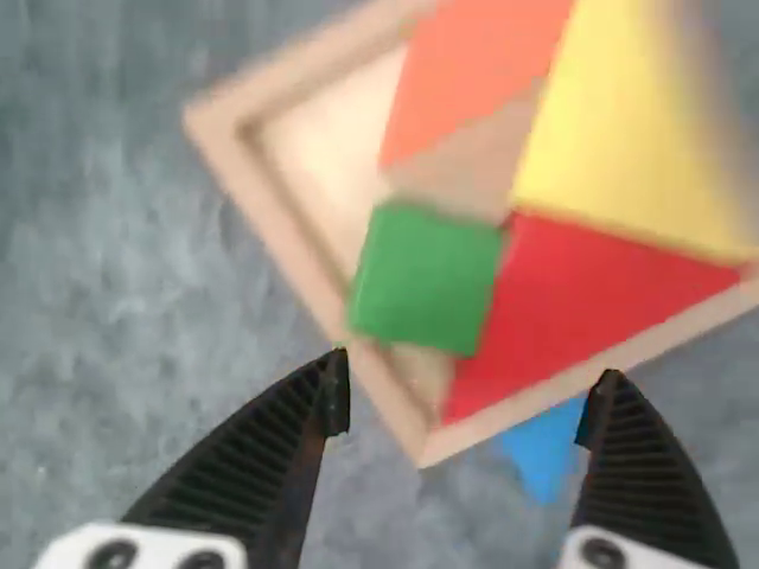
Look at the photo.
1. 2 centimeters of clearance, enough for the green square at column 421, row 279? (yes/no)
No.
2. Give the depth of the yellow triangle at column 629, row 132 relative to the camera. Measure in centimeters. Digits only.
13.7
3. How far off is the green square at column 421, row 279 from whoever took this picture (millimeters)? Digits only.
142
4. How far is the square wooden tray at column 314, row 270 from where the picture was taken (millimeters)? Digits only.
145
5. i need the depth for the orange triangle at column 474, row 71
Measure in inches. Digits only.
5.2
